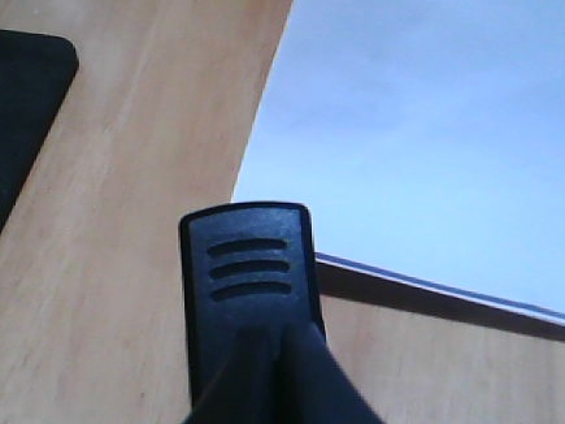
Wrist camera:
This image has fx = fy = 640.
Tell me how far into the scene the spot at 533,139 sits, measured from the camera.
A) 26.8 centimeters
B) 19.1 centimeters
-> A
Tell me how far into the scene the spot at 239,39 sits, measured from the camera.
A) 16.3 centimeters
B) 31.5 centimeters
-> B
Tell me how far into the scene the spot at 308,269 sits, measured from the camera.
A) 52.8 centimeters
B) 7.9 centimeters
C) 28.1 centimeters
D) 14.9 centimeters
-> D
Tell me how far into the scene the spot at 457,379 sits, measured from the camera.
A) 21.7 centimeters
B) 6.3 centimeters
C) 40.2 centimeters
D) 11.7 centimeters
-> A
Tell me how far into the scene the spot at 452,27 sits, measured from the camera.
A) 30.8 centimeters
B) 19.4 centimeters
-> A
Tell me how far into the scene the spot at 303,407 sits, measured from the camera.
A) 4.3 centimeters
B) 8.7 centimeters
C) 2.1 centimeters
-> B
